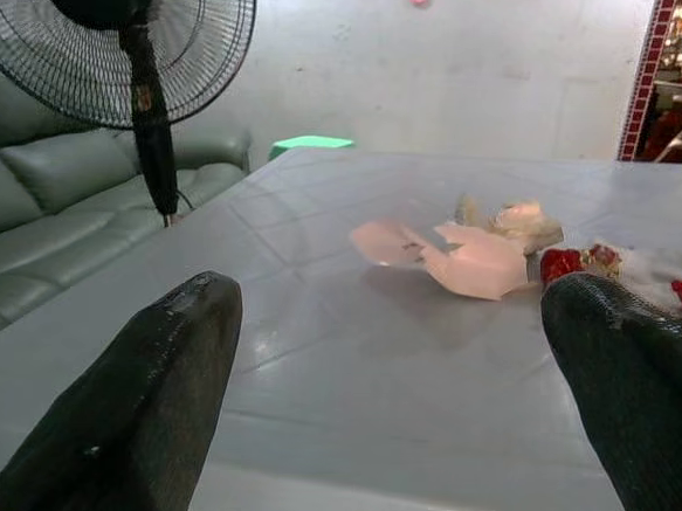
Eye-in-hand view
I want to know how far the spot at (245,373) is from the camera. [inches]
11.5 in
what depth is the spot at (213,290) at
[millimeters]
91 mm
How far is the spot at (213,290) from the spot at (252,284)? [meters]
0.308 m
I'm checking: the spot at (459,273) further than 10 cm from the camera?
Yes
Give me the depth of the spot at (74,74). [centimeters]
77.1 cm
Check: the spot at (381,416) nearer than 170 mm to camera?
No
